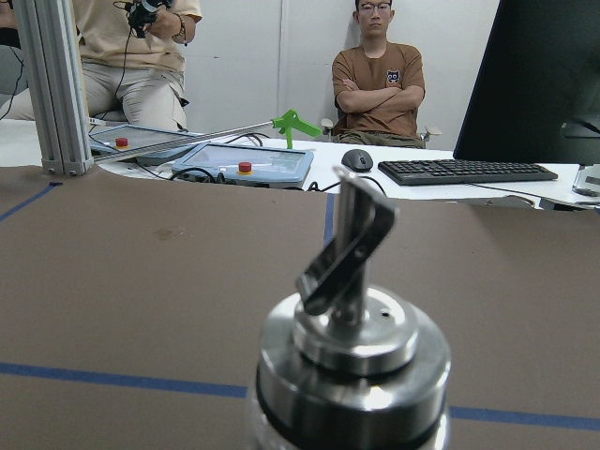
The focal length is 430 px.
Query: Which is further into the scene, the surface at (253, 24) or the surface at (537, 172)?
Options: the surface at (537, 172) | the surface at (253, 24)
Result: the surface at (253, 24)
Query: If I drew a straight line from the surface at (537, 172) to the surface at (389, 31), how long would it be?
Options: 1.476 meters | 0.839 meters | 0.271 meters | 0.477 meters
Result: 1.476 meters
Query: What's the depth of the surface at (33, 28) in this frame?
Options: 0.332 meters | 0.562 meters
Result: 0.562 meters
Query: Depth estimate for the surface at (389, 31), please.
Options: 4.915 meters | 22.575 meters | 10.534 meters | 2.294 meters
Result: 2.294 meters
